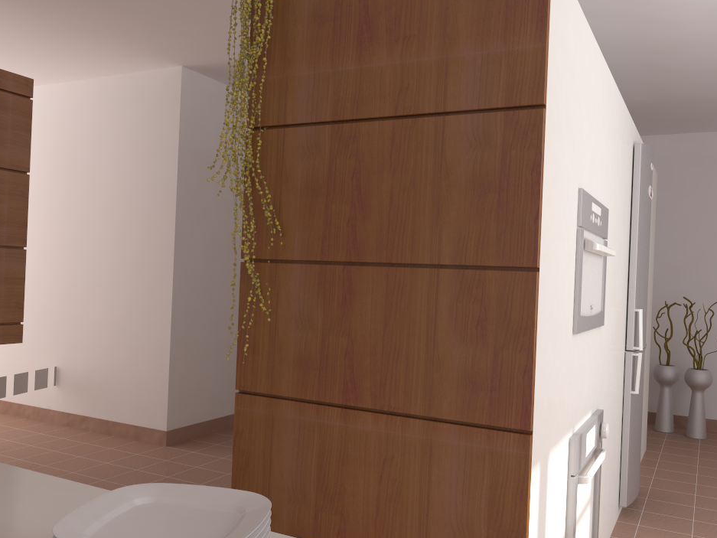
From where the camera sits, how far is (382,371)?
1.84m

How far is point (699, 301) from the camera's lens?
5.70 m

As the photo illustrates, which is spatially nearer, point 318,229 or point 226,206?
point 318,229

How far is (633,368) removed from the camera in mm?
3439

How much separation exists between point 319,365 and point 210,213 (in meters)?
3.06

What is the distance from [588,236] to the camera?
2267 mm

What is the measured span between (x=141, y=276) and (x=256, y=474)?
2.86 metres

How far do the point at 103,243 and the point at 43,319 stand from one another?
0.82 meters

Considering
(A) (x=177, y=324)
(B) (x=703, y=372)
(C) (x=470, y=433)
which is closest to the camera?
(C) (x=470, y=433)

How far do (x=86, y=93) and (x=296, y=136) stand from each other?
3498 mm

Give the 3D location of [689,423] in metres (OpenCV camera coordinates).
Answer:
(2.62, 1.22, 5.36)

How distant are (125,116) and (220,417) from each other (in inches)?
87.7

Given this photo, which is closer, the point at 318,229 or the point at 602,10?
the point at 318,229

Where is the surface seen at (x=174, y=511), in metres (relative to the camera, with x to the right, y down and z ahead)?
(-0.23, 0.31, 0.86)

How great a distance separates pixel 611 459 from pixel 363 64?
7.15 ft

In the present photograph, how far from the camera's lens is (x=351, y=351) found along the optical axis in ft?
6.18

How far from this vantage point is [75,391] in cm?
485

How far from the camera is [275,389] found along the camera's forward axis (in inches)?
78.7

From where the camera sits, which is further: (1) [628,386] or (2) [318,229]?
(1) [628,386]

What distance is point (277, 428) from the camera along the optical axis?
199 centimetres

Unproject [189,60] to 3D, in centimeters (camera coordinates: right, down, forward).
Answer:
(-108, -133, 435)

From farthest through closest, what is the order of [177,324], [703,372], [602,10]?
[703,372] → [177,324] → [602,10]

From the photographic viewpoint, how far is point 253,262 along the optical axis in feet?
6.64
